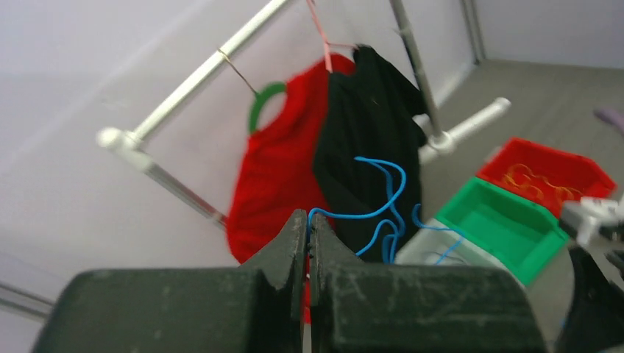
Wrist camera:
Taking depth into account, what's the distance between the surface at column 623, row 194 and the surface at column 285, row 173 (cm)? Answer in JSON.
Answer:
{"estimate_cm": 59.1}
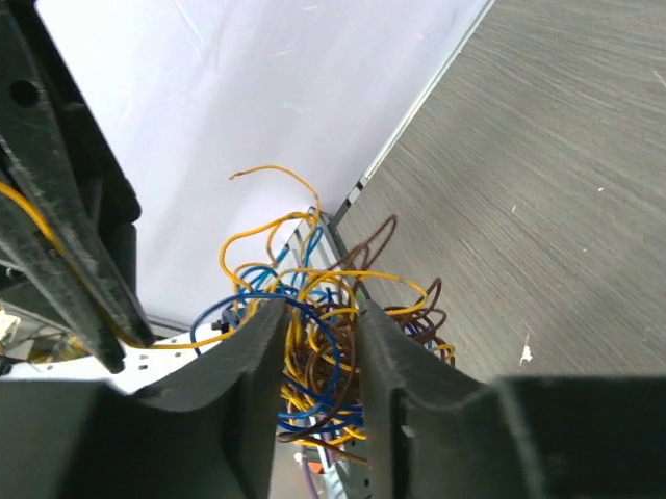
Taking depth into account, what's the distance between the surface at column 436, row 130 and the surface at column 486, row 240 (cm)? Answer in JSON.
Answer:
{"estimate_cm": 16.8}
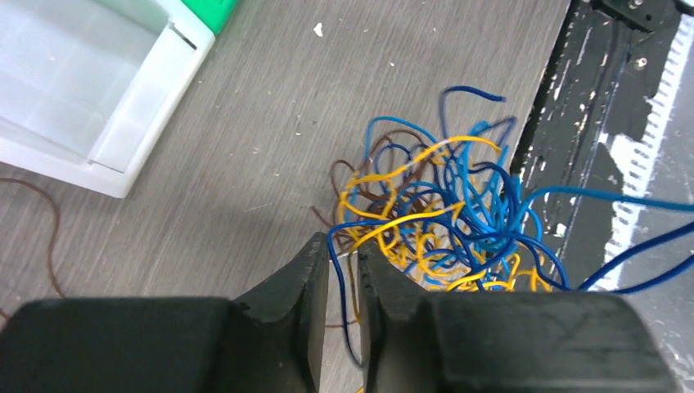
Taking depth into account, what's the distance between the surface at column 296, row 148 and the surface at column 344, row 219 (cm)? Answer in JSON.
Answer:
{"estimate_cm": 6.4}
